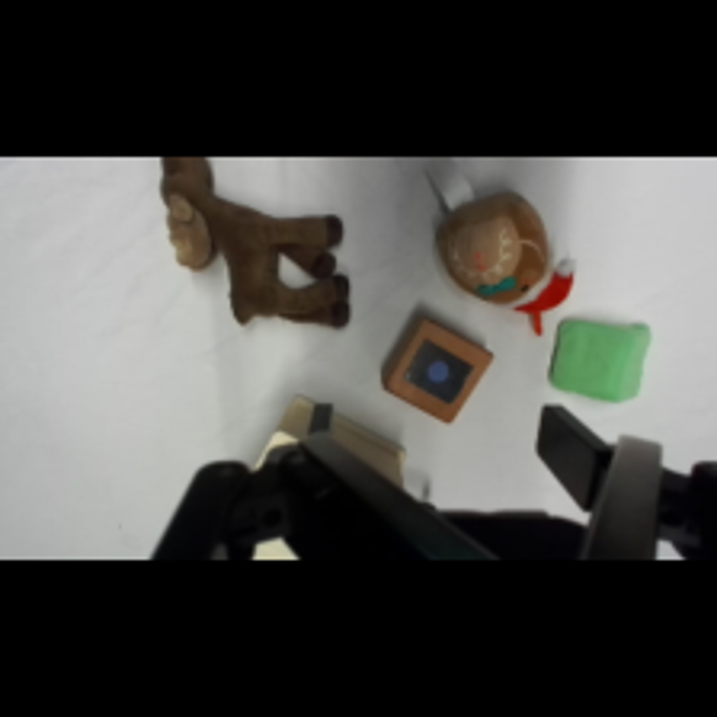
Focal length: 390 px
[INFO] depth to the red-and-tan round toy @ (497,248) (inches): 13.5
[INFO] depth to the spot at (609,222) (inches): 16.2
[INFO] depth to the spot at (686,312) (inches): 17.0
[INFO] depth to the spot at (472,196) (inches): 14.9
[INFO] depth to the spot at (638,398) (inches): 17.9
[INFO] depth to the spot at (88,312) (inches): 17.6
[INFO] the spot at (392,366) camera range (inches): 16.6
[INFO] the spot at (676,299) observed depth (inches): 16.9
